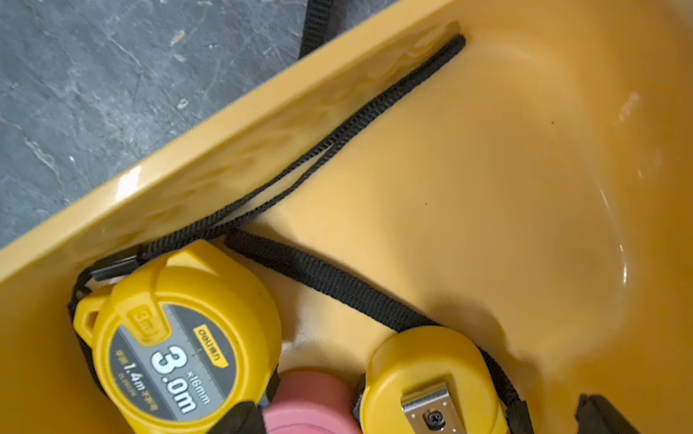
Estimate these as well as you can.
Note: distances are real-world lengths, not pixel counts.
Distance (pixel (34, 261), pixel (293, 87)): 7 cm
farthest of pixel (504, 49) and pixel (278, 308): pixel (278, 308)
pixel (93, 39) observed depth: 16 cm
